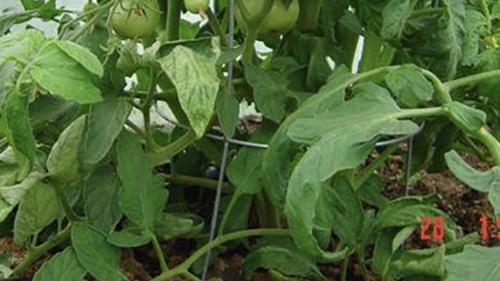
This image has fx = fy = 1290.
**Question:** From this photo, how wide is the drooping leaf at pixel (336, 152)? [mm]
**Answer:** Probably around 65 mm.

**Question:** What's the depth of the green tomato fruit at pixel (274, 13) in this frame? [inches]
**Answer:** About 52.2 in from the camera.

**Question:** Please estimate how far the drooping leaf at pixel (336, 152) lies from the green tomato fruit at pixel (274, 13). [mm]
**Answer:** 263 mm

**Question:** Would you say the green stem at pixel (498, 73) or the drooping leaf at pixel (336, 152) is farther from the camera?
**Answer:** The green stem is further away.

